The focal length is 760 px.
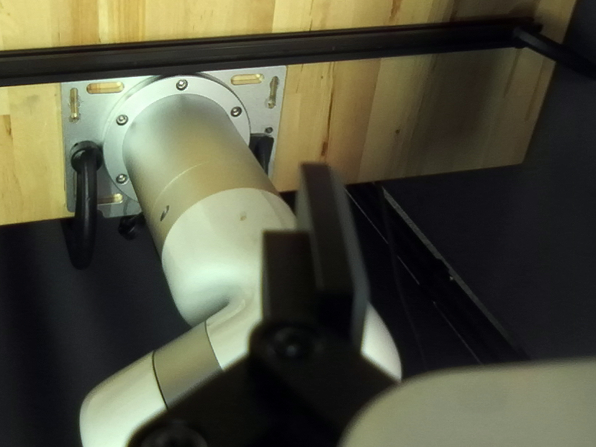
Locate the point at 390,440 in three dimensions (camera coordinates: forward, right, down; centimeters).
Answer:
(7.3, 0.9, 2.0)

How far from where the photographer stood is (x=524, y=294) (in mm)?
825

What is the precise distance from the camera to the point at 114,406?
0.40m

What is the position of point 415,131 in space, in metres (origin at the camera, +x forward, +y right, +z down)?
(0.737, 0.110, -0.088)

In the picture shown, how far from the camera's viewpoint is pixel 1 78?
1.772 ft

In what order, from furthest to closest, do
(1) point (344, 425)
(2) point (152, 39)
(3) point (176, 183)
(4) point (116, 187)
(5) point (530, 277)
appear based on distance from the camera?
(5) point (530, 277)
(4) point (116, 187)
(2) point (152, 39)
(3) point (176, 183)
(1) point (344, 425)

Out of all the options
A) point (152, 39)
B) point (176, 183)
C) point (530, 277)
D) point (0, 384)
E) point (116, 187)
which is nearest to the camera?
point (176, 183)

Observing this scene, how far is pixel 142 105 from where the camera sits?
0.57 metres

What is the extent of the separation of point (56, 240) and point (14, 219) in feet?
0.97

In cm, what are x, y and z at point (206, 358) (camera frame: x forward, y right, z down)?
(39.9, -4.9, 7.1)

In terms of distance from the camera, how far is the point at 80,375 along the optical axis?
76.1cm

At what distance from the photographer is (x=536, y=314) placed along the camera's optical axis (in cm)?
81.0

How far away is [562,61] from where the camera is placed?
2.320ft

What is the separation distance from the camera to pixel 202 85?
1.968 ft

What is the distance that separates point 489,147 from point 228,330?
1.527 feet

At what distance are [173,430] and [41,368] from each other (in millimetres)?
725

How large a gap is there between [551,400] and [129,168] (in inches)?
20.06

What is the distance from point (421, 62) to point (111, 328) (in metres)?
0.42

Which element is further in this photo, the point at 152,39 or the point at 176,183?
the point at 152,39

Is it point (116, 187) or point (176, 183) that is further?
point (116, 187)

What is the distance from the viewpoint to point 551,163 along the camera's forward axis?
78.5 centimetres

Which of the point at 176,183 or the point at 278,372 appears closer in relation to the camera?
the point at 278,372

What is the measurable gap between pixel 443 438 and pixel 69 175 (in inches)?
23.17
